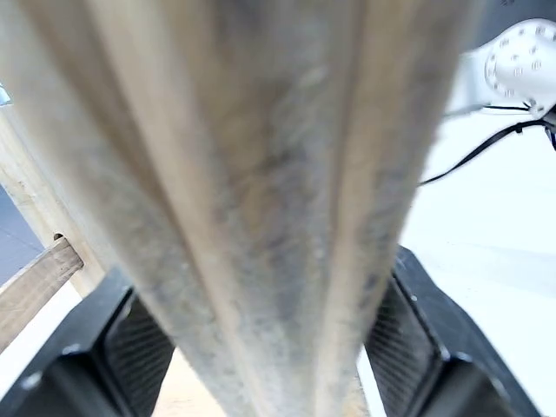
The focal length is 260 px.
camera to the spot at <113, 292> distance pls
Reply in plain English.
63 mm, roughly.
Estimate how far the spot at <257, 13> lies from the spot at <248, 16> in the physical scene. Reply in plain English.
Estimated: 2 mm.
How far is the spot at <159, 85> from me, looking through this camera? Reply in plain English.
Looks like 67 mm.
